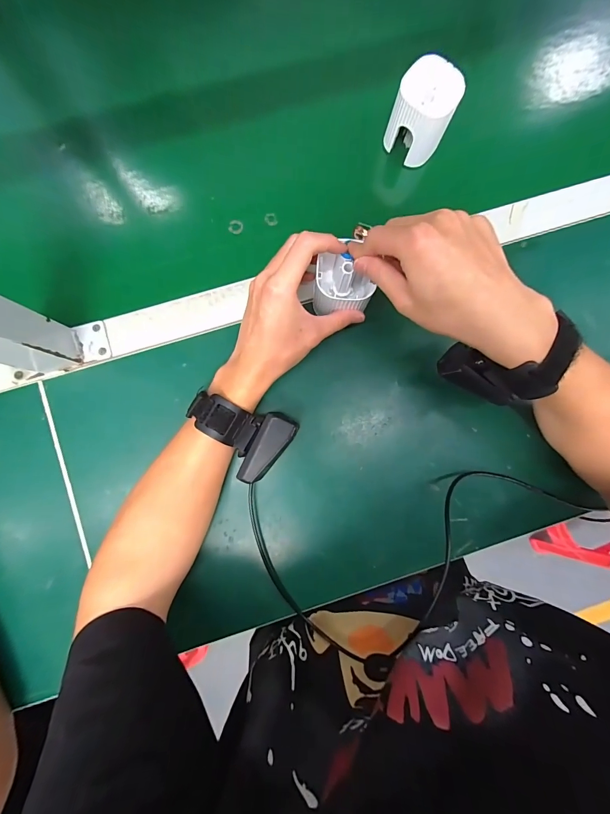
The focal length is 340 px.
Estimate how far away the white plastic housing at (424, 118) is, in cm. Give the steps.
Edge pixels: (453, 64), (403, 164)
Actual size ≈ 11.1 cm
Size in the image = √((453 - 403)² + (164 - 64)²) = 112 px
Distance from the camera = focal length · actual size / size in the image = 340 · 11.1 / 112 = 33.7 cm
